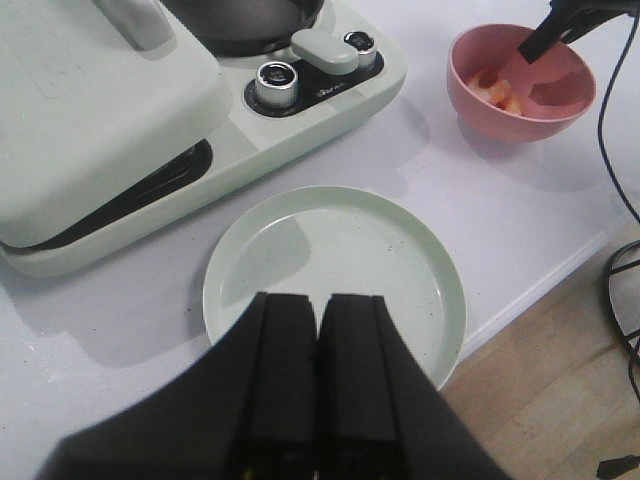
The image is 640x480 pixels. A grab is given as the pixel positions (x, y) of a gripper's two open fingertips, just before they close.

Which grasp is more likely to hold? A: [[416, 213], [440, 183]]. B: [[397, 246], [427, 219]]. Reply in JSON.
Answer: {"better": "B", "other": "misses"}

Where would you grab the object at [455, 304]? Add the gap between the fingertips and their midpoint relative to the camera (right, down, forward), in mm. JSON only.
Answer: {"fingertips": [[358, 225], [383, 192]], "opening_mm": 42, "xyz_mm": [41, -8, 404]}

